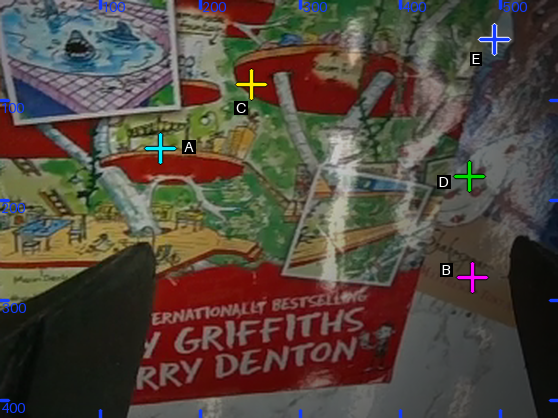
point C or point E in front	Point C
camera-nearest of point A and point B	Point A
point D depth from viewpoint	21.9 centimeters
